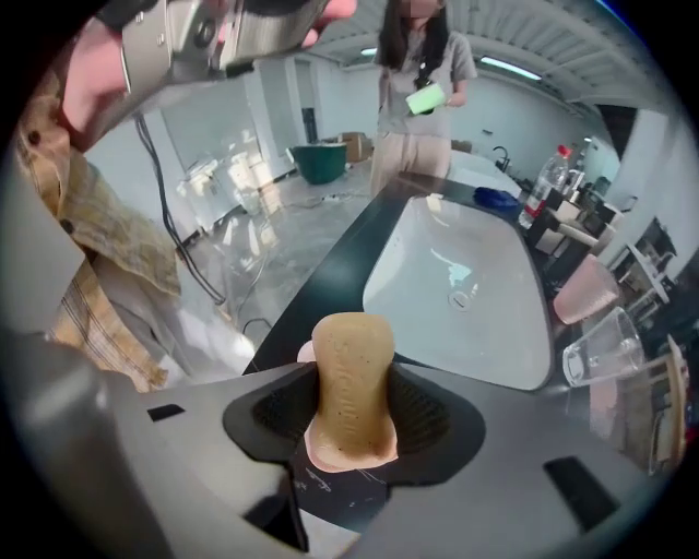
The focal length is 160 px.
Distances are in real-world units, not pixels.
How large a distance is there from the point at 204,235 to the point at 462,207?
285.7 cm

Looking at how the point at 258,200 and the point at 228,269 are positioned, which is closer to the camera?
the point at 228,269

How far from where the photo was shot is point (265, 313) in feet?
3.636

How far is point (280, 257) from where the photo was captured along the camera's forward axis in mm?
1440

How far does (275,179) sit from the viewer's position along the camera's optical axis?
2.773 metres

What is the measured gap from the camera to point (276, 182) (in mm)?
2693

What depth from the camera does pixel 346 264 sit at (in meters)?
0.264

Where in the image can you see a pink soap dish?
[327, 458]

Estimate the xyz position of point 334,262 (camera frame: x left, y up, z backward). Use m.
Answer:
(0.030, 0.033, -0.267)

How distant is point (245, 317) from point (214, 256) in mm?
1051

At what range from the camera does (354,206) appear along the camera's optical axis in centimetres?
188.7

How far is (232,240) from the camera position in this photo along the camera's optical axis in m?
1.683

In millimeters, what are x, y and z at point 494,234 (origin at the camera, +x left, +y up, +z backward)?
(-376, 131, -356)

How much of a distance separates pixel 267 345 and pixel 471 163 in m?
3.564

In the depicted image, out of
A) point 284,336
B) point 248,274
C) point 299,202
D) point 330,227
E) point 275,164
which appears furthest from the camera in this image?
point 275,164

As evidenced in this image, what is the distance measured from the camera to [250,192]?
6.312ft

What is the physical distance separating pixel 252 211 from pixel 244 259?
0.963 metres

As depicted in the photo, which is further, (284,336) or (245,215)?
(245,215)
